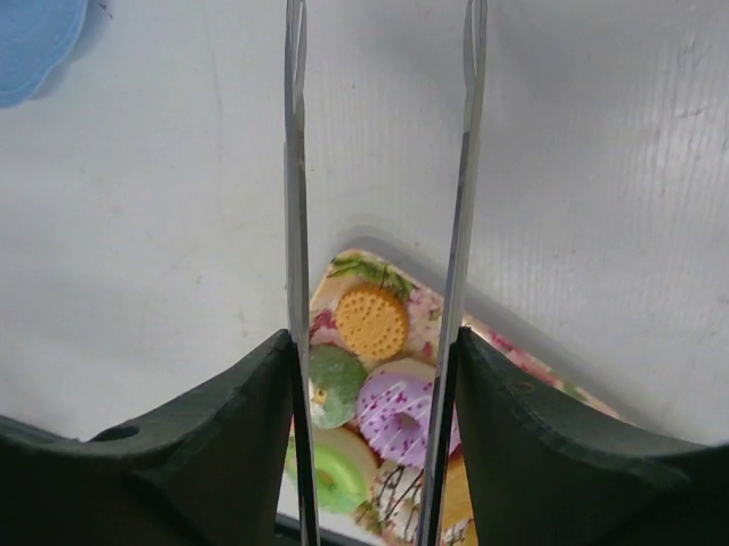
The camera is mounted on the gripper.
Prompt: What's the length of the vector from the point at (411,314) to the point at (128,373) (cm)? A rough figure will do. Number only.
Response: 30

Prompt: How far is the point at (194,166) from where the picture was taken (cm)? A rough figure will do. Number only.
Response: 33

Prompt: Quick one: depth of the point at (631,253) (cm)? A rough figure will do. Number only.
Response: 24

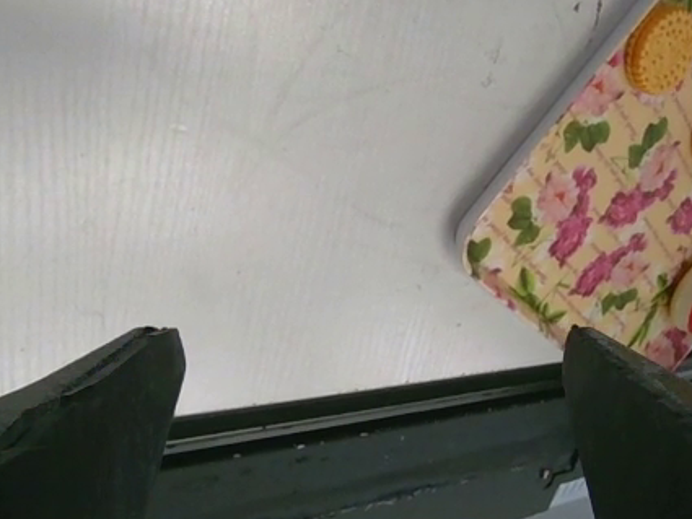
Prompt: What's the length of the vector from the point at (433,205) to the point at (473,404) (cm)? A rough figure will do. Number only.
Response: 18

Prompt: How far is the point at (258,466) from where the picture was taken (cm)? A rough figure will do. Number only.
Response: 41

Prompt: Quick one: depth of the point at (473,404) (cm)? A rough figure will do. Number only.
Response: 50

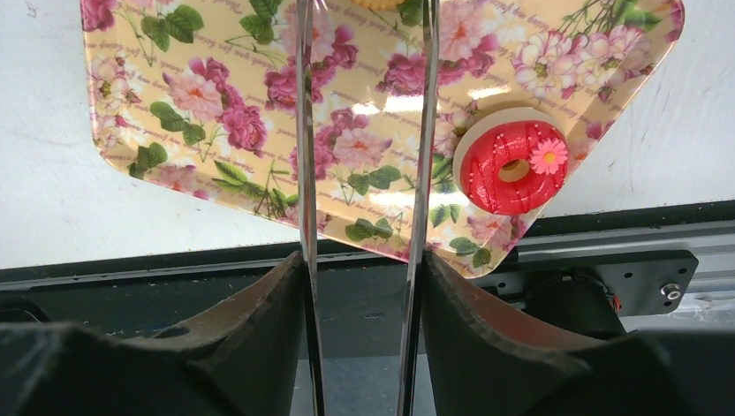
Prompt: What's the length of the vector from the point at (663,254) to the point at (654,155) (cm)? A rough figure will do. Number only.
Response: 10

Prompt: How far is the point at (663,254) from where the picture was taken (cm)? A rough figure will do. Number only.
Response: 30

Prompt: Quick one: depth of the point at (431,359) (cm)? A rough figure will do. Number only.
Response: 12

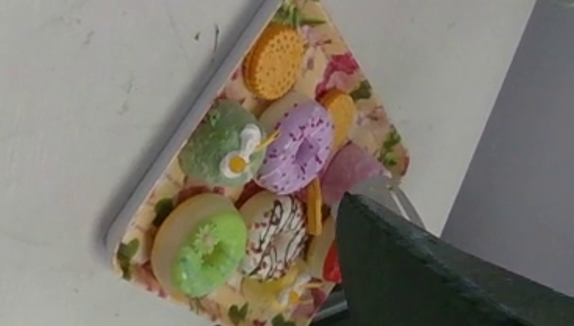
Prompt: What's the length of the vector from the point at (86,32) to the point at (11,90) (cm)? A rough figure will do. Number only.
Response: 5

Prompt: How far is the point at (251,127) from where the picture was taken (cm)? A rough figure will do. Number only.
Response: 41

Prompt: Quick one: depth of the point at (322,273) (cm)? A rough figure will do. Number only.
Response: 59

